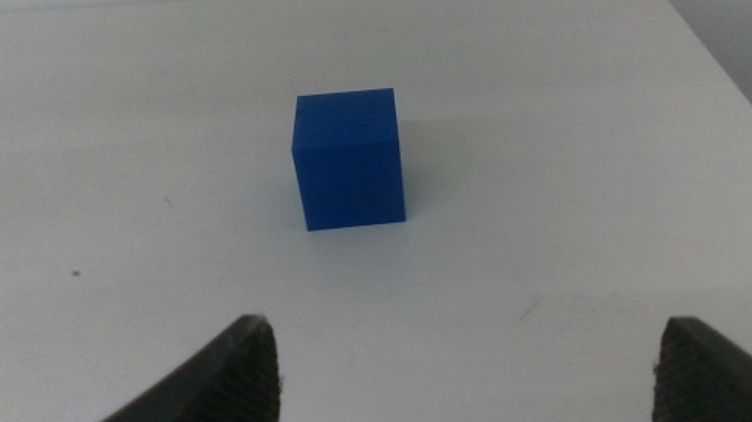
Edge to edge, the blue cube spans 0.050 m.
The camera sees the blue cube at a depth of 0.326 m.
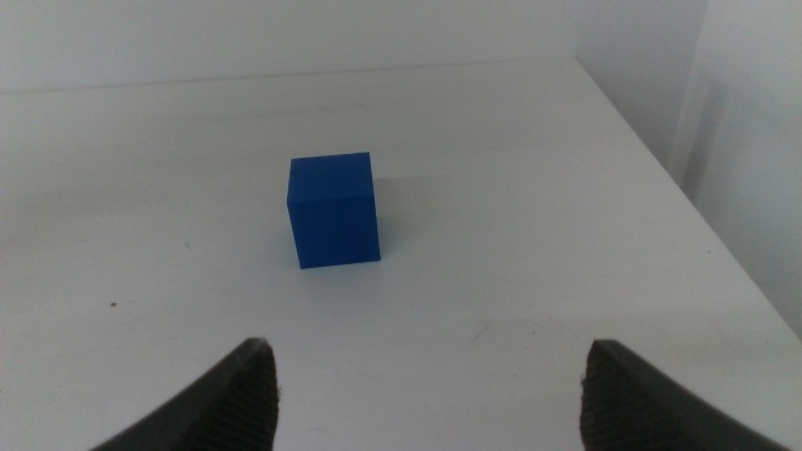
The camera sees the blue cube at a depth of 0.328 m.
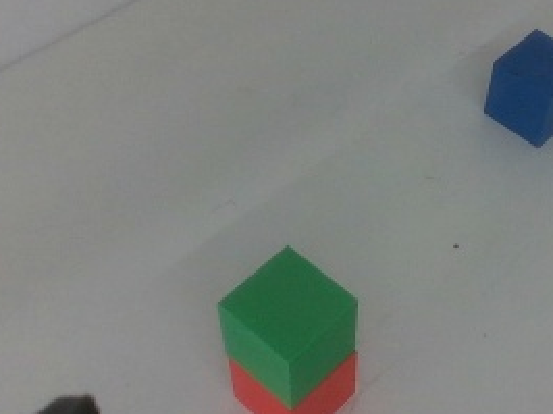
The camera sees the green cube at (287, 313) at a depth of 0.462 m.
